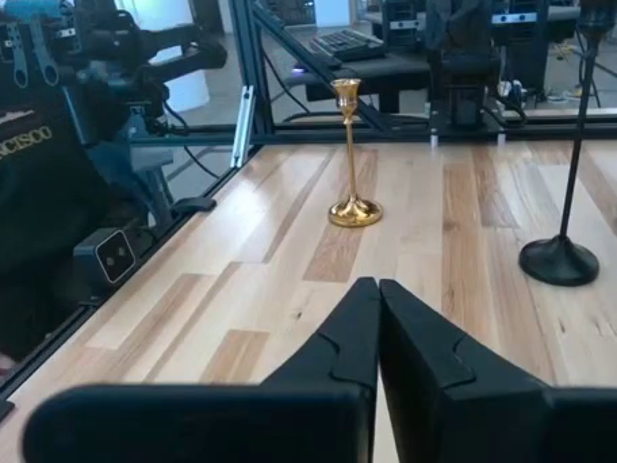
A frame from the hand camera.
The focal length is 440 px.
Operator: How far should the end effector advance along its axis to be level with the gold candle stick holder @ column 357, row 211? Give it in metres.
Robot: The approach depth from the fingertips to the gold candle stick holder @ column 357, row 211 is about 0.401 metres.
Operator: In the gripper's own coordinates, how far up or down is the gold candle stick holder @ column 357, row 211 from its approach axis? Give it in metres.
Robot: The gripper's vertical error to the gold candle stick holder @ column 357, row 211, expressed in its own frame, is 0.118 metres down.
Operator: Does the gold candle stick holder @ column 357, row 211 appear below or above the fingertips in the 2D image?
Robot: In the 2D image, the gold candle stick holder @ column 357, row 211 is above the fingertips.
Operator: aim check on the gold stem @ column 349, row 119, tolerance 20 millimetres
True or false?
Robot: true
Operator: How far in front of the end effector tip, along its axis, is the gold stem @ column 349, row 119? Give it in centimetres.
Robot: The fingertips would draw even with the gold stem @ column 349, row 119 after a forward move of 39.4 centimetres.
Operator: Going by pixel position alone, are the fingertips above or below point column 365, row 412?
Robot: The fingertips appear above point column 365, row 412 in the frame.
